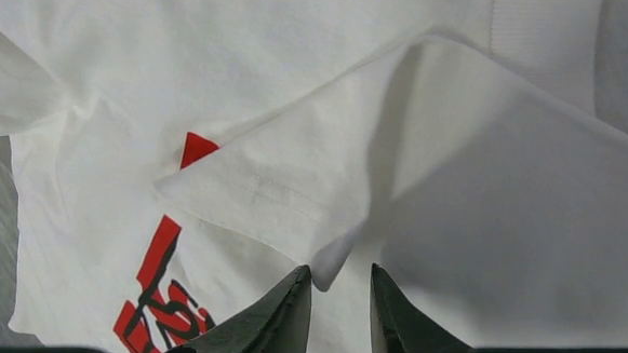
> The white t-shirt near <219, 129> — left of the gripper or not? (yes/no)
yes
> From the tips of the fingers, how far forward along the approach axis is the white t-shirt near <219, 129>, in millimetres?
Approx. 53 mm.
